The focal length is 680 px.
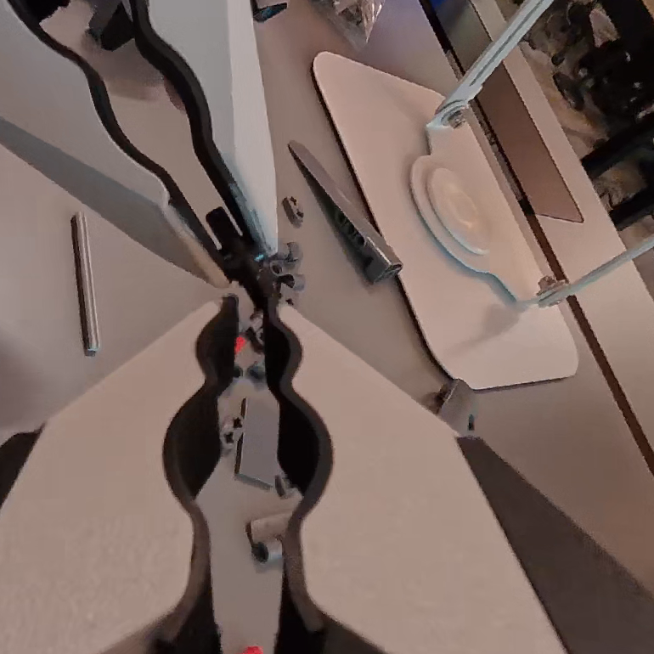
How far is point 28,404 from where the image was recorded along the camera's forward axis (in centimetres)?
20.0

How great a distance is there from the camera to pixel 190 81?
130 mm

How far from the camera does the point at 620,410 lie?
0.49 meters

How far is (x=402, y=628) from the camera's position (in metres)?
0.07

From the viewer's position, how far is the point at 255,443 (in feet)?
0.82

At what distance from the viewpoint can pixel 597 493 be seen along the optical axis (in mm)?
418

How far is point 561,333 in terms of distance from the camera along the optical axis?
479 millimetres
